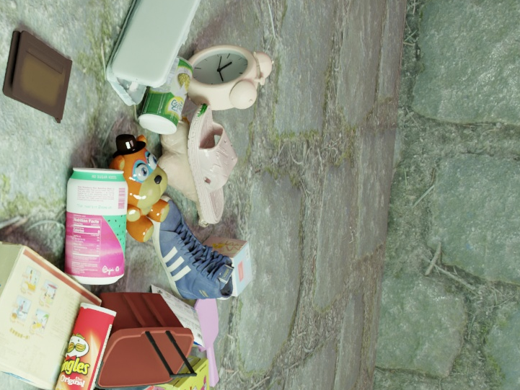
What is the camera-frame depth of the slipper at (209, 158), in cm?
119.0
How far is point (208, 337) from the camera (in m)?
1.370
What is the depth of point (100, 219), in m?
0.938
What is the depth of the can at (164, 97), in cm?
112.4
